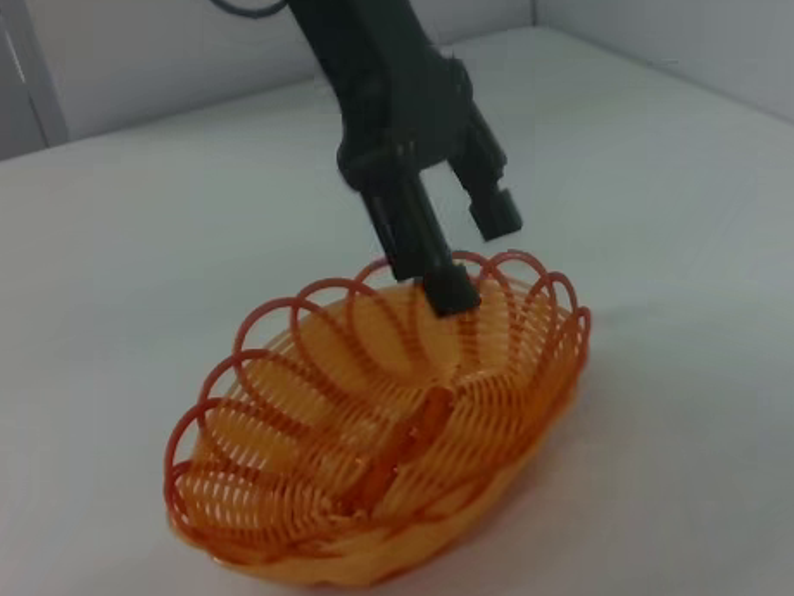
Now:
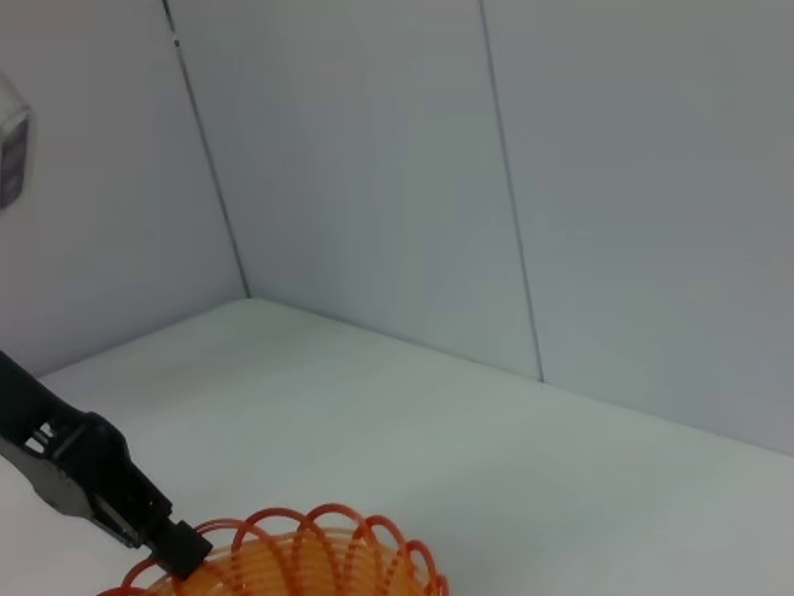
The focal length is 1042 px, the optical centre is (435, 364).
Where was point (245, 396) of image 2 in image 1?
[529, 124]
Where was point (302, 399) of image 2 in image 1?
[591, 136]
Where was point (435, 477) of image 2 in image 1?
[736, 237]
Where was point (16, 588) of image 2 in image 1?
[300, 269]
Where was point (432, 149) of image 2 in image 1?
out of view
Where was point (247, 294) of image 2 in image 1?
[534, 20]
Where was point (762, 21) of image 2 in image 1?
out of view
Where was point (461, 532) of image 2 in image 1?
[763, 297]
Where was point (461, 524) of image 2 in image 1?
[763, 289]
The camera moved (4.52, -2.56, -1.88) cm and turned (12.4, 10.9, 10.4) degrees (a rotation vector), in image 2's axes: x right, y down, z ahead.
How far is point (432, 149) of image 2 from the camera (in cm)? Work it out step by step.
In image 1: out of view, so can't triangulate
Depth ≈ 65.1 cm
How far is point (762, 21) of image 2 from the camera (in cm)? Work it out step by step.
In image 1: out of view, so can't triangulate
Depth ≈ 43.7 cm
